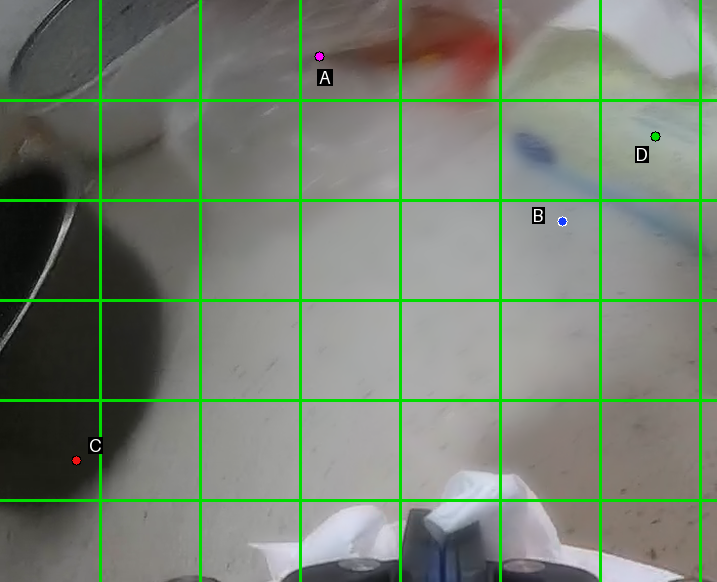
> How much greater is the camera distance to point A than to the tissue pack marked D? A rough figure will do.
7 inches
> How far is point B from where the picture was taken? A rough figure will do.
15 inches
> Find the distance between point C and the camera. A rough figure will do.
16 inches
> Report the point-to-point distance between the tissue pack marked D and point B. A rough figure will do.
3 inches
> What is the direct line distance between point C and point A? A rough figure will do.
11 inches
